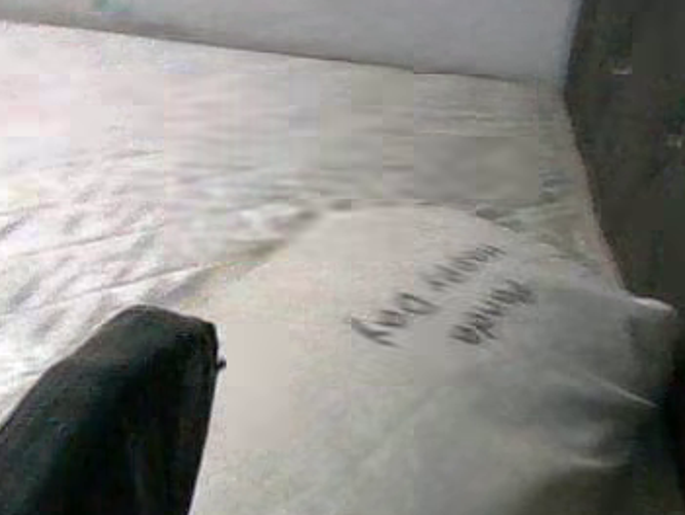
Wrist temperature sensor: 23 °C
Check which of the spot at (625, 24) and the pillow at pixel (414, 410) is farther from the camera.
The spot at (625, 24)

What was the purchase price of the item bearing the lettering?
The photo cannot show this.

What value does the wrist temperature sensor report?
23 °C.

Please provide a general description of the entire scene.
The view shows a pale, wrinkled sheet with a white pillow-like item resting on it, which bears dark lettering that appears upside down. A dark object protrudes from the lower left corner, and a dark upright surface stands along the right side. A pale wall is visible at the top.

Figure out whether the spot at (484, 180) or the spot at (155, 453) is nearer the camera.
The spot at (155, 453)

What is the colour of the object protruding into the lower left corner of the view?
Black.

